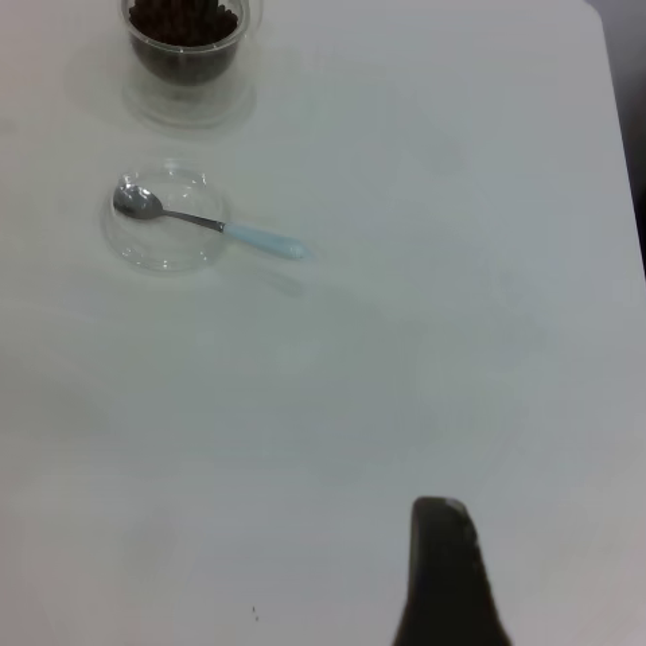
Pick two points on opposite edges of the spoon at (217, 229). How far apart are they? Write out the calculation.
Physical size ≈ 13.4 cm
Endpoints: (113, 194), (300, 258)
Apparent size = √((300 − 113)² + (258 − 194)²) = 198 px
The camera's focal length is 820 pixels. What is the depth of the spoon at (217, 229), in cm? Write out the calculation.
Distance from the camera = focal length × physical size ÷ apparent size = 820 × 13.4 ÷ 198 = 55.5 cm
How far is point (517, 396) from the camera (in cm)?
52.1
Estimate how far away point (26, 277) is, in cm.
52.0
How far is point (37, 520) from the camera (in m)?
0.449
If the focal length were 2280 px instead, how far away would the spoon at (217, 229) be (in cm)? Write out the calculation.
Distance from the camera = focal length × physical size ÷ apparent size = 2280 × 13.4 ÷ 198 = 154.3 cm
